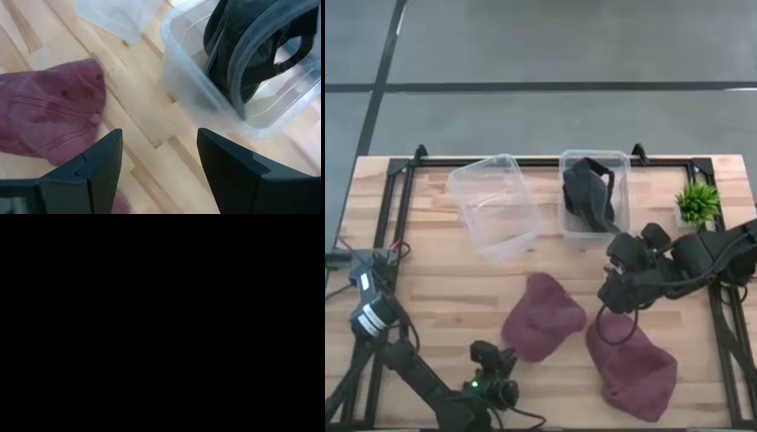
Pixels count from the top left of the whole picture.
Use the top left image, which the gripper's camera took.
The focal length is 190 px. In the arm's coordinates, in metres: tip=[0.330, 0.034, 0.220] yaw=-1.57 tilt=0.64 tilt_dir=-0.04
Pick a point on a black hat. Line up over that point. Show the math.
Black hat: pixel (260, 41)
Spot straight below the gripper: (147, 156)
Error right in the picture ≈ 0.099 m
Error up in the picture ≈ 0.099 m
Picture right, in the arm's axes = (cos(yaw), sin(yaw)) = (cos(-1.57), sin(-1.57)) = (0.001, -1.000)
Picture up, in the arm's axes = (-sin(yaw), cos(yaw)) = (1.000, 0.001)
Move = error right × picture right + error up × picture up = 0.099 × (0.001, -1.000) + 0.099 × (1.000, 0.001) = (0.099, -0.099) m
New position = tip + move = (0.330, 0.034) + (0.099, -0.099) = (0.429, -0.065) m
Length of the move = √(0.099² + (-0.099)²) = 0.140 m
Lined up before moving (within 0.02 m)? 0.140 ≥ 0.02, so no
